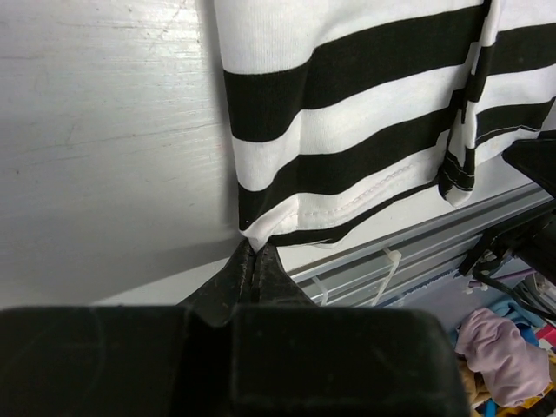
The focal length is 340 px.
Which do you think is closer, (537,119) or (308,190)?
(308,190)

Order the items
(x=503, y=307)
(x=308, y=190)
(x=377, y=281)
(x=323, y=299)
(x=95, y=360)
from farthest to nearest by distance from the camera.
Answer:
(x=503, y=307)
(x=377, y=281)
(x=323, y=299)
(x=308, y=190)
(x=95, y=360)

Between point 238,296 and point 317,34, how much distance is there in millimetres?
73

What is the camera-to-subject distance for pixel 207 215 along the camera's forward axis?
0.128 metres

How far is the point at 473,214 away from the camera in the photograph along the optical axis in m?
0.285

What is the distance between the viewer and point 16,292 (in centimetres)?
10.9

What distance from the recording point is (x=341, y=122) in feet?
0.389

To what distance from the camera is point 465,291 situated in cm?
43.8

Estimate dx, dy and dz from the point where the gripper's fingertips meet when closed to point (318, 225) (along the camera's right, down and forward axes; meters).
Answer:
(0.026, -0.011, 0.000)

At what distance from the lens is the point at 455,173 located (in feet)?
0.547

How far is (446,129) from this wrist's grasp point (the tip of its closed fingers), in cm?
10.3

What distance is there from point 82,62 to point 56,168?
0.030 metres

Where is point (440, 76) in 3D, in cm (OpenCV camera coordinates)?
(6.6, -5.3, 13.2)

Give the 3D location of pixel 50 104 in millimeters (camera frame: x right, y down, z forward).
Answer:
(-52, -25, 79)

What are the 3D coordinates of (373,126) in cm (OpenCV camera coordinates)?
(3.9, -3.3, 13.0)

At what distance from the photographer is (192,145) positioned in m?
0.105

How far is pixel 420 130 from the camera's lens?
0.148m

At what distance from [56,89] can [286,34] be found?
0.056m

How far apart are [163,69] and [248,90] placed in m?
0.022

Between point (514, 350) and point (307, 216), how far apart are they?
0.598 metres

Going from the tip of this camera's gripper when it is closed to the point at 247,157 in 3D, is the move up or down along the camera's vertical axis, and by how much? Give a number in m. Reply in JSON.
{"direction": "up", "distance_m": 0.034}

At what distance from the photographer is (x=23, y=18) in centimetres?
6.7

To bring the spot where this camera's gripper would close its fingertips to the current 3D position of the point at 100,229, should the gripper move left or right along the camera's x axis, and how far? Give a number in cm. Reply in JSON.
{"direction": "left", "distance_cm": 5.0}

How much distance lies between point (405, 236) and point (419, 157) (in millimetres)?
108

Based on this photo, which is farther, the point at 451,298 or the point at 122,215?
the point at 451,298

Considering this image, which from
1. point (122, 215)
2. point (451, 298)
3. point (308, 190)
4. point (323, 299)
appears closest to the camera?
point (122, 215)

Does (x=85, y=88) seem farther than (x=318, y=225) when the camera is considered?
No
